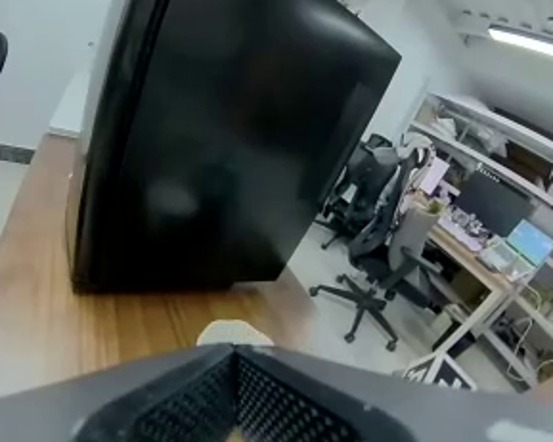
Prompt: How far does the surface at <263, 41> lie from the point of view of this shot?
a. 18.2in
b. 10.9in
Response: b. 10.9in

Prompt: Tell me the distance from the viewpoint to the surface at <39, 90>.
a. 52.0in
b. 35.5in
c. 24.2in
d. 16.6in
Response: a. 52.0in

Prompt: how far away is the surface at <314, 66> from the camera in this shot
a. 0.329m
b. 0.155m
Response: a. 0.329m

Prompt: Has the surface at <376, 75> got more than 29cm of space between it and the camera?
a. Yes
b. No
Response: a. Yes

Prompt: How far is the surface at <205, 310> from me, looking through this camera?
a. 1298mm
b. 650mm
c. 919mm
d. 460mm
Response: d. 460mm

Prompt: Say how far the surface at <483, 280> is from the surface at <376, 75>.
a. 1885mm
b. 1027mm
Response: a. 1885mm

